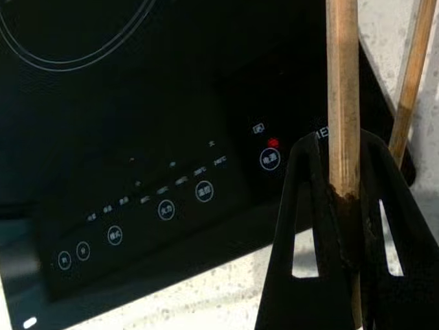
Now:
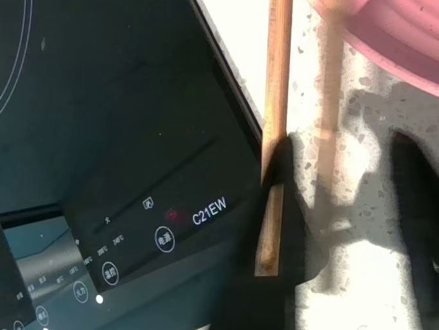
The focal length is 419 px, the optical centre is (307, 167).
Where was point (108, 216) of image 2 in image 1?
[213, 140]
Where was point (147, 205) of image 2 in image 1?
[257, 130]
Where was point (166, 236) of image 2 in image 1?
[271, 156]
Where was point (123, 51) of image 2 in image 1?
[258, 5]
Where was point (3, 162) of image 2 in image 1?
[104, 94]
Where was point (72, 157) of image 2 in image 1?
[185, 90]
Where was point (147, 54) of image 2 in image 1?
[282, 9]
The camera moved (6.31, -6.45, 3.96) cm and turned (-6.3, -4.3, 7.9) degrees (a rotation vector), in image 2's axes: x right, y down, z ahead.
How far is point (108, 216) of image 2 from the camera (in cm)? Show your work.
Match in image 1: (213, 140)
Lens distortion: small
With the camera's turn undone = (213, 140) rotated by (6.3, 4.3, -7.9) degrees = (239, 105)
Shift in x = 239 - 108 = 131 px
Pixels from centre = 239 - 307 = -68 px
Depth = (focal length * move right - pixels from centre * move ahead) / shift = (419 * 6.31 - (-68) * 3.96) / 131 = (2643.89 - (-269.28)) / 131 = 2913.17 / 131 = 22.2 cm
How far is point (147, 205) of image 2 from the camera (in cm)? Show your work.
Match in image 1: (257, 130)
Lens distortion: small
With the camera's turn undone = (257, 130) rotated by (6.3, 4.3, -7.9) degrees = (280, 89)
Shift in x = 280 - 147 = 133 px
Pixels from centre = 280 - 307 = -27 px
Depth = (focal length * move right - pixels from centre * move ahead) / shift = (419 * 6.31 - (-27) * 3.96) / 133 = (2643.89 - (-106.92)) / 133 = 2750.81 / 133 = 20.7 cm
